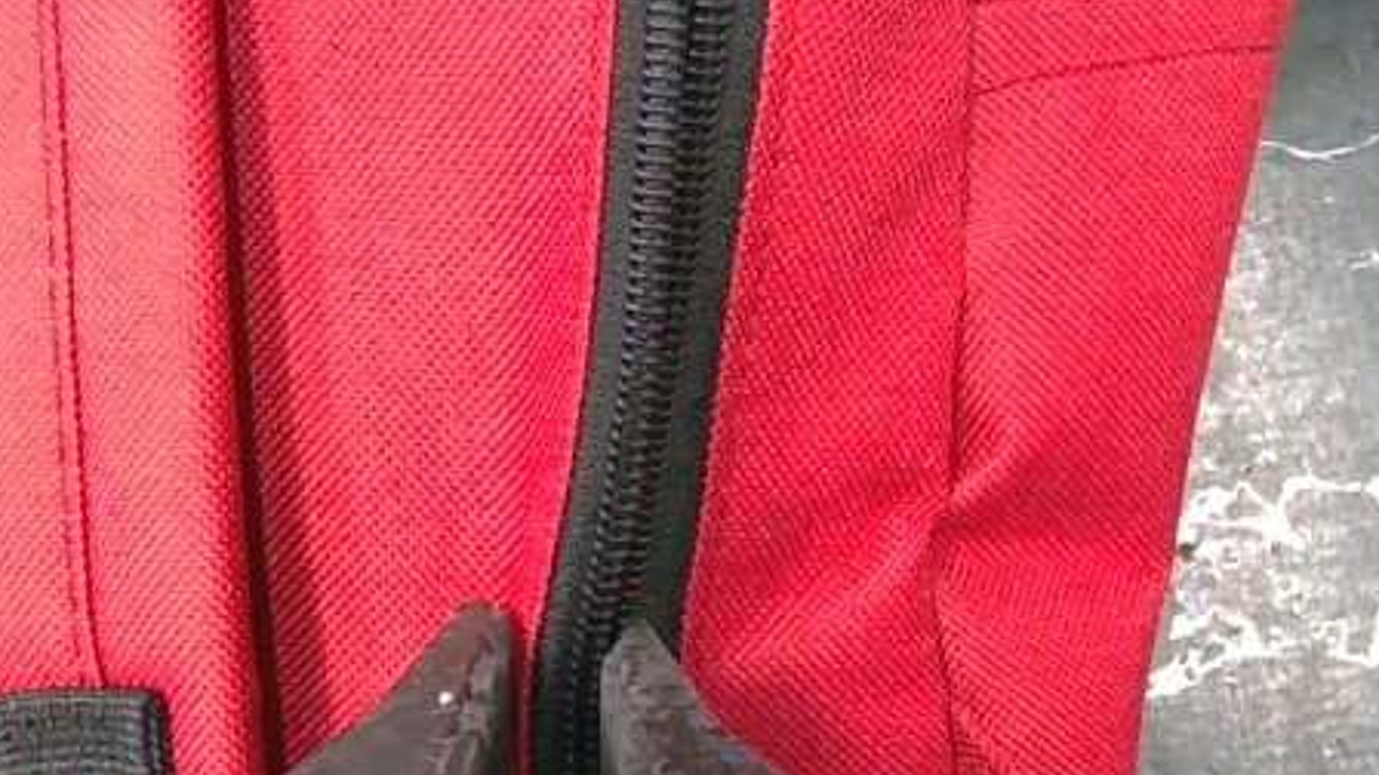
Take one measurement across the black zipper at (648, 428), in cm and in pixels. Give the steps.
Actual size ~ 1.3 cm
Opposite edges: (584, 421), (706, 435)
Apparent size = sqrt((706 - 584)**2 + (435 - 421)**2) = 123 px
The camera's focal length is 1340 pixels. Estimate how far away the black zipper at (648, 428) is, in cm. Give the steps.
Depth = focal length * actual size / apparent size = 1340 * 1.3 / 123 = 14.2 cm
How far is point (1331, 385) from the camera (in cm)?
22.5
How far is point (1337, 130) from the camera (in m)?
0.232
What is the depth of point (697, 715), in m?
0.109
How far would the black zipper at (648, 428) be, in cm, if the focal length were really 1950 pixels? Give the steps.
Depth = focal length * actual size / apparent size = 1950 * 1.3 / 123 = 20.6 cm
